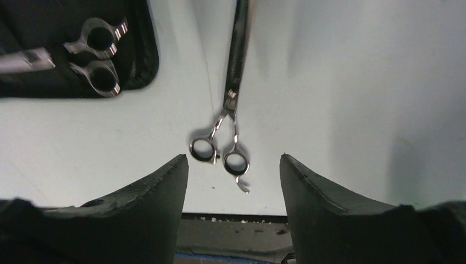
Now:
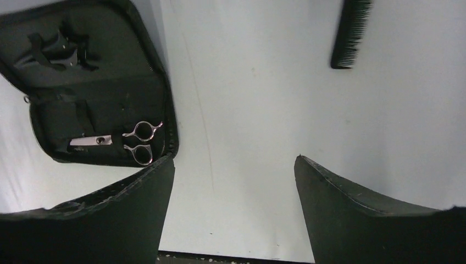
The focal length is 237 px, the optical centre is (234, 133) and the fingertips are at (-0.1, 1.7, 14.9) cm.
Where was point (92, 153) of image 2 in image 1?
[29, 83]
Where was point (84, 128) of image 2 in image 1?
[4, 41]
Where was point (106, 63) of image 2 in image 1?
out of view
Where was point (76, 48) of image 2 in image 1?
out of view
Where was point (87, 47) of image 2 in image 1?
out of view
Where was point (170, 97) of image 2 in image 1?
out of view
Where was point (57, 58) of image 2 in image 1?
out of view
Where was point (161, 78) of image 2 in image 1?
out of view
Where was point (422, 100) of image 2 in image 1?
out of view
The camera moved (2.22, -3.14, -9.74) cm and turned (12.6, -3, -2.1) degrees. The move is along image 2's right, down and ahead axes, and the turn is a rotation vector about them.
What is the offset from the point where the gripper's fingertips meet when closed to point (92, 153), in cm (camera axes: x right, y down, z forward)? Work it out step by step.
Match in image 1: (29, 83)
Lens distortion: small
Corrected for the turn = (29, 83) rotated by (-12.6, 3, 2.1) degrees = (55, 130)
Shift in x = 55 - 92 = -37 px
Pixels from centre = 55 - 234 = -179 px
Depth = (focal length * move right - pixels from centre * move ahead) / shift = (237 * 2.22 - (-179) * (-9.74)) / (-37) = (526.14 - 1743.46) / (-37) = -1217.32 / (-37) = 32.9 cm
Right of the camera ~ -19.9 cm
Down from the camera ~ 2.8 cm
From the fingertips = (right, down, depth) - fingertips = (-19.9, 2.8, 32.9) - (-0.1, 1.7, 14.9) = (-19.8, 1.1, 18.0) cm
Would the fingertips close on that exact spot? no
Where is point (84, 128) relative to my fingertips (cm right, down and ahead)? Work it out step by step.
Match in image 1: (4, 41)
Lens distortion: small
Corrected for the turn = (4, 41) rotated by (-12.6, 3, 2.1) degrees = (41, 93)
Shift in x = 41 - 84 = -43 px
Pixels from centre = 41 - 234 = -193 px
Depth = (focal length * move right - pixels from centre * move ahead) / shift = (237 * 2.22 - (-193) * (-9.74)) / (-43) = (526.14 - 1879.82) / (-43) = -1353.68 / (-43) = 31.5 cm
Right of the camera ~ -20.2 cm
Down from the camera ~ -0.6 cm
From the fingertips = (right, down, depth) - fingertips = (-20.2, -0.6, 31.5) - (-0.1, 1.7, 14.9) = (-20.1, -2.3, 16.6) cm
Would the fingertips close on that exact spot? no
